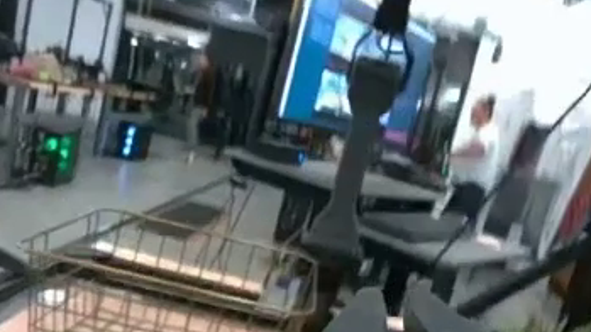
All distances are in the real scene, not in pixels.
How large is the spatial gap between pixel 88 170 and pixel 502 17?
405.4 centimetres

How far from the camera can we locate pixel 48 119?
4.884 m

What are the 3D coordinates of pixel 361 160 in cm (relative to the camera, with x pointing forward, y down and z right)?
(78.3, -0.7, 9.5)

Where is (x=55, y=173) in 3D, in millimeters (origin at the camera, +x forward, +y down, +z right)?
(4753, 75, -1997)

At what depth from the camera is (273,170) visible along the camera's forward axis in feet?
4.955

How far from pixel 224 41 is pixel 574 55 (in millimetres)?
3314

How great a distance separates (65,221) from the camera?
3851mm

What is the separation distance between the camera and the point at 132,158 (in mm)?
6021

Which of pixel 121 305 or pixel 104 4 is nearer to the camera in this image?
pixel 121 305

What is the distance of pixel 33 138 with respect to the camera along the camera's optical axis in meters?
4.672

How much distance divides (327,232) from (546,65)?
447.6cm

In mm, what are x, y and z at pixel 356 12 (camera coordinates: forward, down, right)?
(1580, -427, 175)

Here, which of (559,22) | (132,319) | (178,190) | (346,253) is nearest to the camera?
(132,319)

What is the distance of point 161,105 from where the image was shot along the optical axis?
233.06 inches

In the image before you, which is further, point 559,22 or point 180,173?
point 180,173

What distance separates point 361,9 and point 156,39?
4649 mm

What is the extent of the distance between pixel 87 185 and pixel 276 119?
12.738 ft

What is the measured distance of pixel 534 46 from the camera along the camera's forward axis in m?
4.616

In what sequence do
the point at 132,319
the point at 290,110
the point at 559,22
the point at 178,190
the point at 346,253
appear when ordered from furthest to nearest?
the point at 178,190, the point at 559,22, the point at 290,110, the point at 346,253, the point at 132,319

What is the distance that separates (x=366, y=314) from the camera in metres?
0.089

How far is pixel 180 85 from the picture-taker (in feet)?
19.267

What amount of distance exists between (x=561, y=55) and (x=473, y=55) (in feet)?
2.414
